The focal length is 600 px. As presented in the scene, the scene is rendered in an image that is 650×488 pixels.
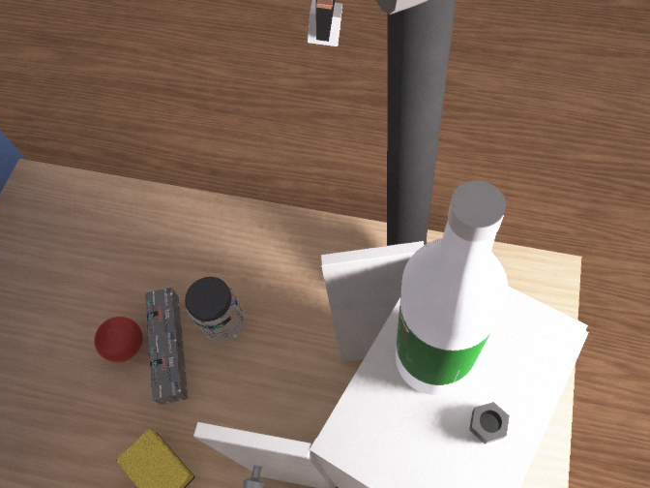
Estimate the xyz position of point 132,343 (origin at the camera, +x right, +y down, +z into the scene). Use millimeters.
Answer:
(-312, 160, 984)

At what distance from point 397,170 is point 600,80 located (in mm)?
1657

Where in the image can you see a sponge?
[154, 464]

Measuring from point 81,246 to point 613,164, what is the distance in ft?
5.13

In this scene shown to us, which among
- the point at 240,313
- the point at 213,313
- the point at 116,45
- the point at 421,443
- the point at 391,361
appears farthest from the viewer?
the point at 116,45

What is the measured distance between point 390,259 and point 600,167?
1.46 metres

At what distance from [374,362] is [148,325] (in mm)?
534

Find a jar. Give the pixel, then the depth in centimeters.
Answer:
(215,309), 92.9 centimeters

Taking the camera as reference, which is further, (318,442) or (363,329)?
(363,329)

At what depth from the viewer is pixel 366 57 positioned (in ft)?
7.00

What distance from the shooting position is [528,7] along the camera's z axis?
2.19m

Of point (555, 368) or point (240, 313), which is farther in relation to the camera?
point (240, 313)

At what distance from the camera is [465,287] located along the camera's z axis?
383mm

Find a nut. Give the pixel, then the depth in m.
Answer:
(497, 414), 0.553 m

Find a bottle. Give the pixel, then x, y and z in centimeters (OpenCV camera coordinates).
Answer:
(453, 293), at (8.4, 3.3, 38.9)

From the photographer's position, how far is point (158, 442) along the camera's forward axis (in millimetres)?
931

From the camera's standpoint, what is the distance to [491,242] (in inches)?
13.74

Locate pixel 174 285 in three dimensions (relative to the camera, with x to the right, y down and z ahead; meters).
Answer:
(-0.268, 0.073, 1.082)

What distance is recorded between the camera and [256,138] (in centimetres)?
201.1

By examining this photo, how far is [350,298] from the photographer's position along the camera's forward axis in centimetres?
74.5

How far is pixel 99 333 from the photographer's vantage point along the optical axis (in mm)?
983
